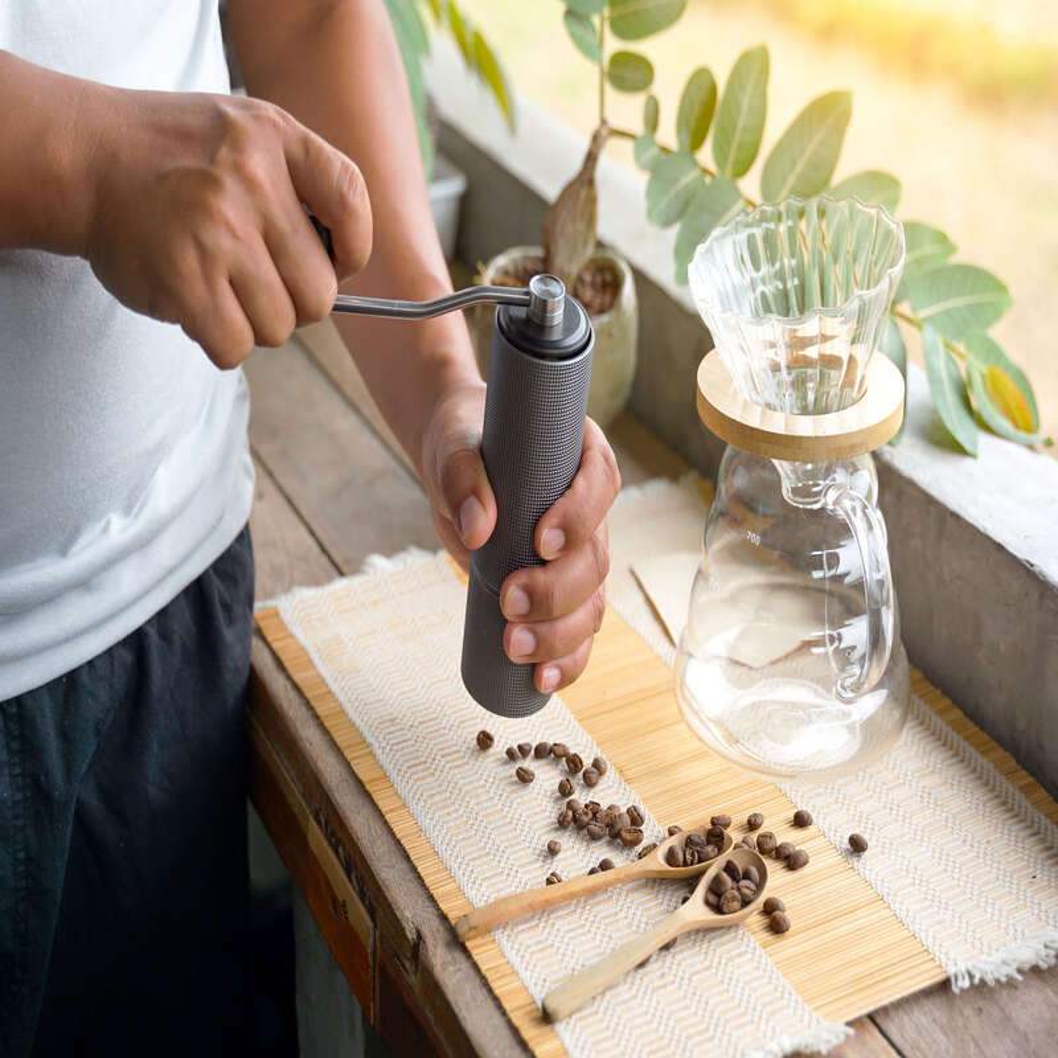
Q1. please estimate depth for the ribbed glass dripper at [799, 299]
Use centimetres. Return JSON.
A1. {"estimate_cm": 91.0}

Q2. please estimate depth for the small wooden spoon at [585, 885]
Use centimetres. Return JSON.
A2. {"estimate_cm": 83.1}

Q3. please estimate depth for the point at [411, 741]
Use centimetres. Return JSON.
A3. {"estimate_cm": 91.4}

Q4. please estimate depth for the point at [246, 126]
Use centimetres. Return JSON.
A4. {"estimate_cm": 67.8}

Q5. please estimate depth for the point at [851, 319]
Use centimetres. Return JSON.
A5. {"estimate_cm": 82.3}

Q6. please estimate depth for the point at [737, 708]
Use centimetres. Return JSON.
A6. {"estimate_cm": 92.1}

